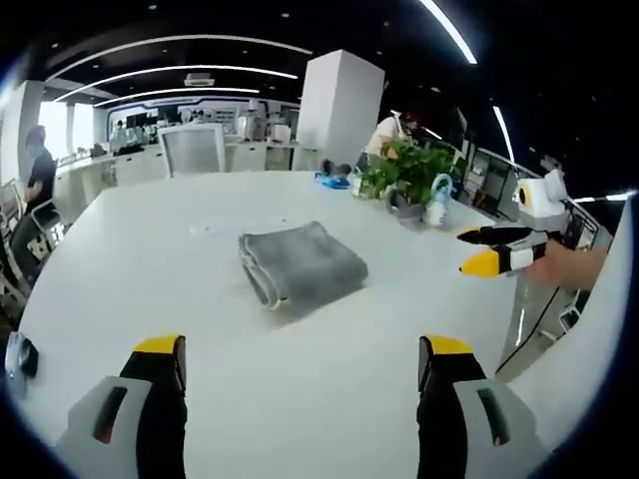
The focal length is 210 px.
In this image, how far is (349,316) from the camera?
0.968 feet

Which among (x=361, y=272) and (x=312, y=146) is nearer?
(x=361, y=272)

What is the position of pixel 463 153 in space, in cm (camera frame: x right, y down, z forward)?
(148.0, -86.6, 151.2)

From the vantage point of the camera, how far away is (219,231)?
1.499 ft

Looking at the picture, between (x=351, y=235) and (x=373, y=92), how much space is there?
3.842 metres

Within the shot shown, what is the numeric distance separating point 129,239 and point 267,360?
1.397 feet

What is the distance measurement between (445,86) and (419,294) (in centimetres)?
452.2

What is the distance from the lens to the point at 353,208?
2.429ft

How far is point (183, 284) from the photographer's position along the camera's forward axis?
0.293 m

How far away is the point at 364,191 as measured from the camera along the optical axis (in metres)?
0.845

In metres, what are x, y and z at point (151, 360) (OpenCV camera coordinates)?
(-0.069, 0.051, 0.061)

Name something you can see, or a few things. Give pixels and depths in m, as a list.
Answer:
- white table (150,259): 0.321 m
- office chair (192,150): 0.980 m
- potted plant (404,170): 0.703 m
- grey towel (301,262): 0.337 m

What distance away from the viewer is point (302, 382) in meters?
0.197

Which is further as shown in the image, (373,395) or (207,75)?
(207,75)

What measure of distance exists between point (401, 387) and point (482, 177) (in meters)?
7.156

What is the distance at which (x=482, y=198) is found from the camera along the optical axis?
4764 millimetres

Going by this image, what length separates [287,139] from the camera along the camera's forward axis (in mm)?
3044

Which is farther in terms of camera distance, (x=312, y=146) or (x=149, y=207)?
(x=312, y=146)
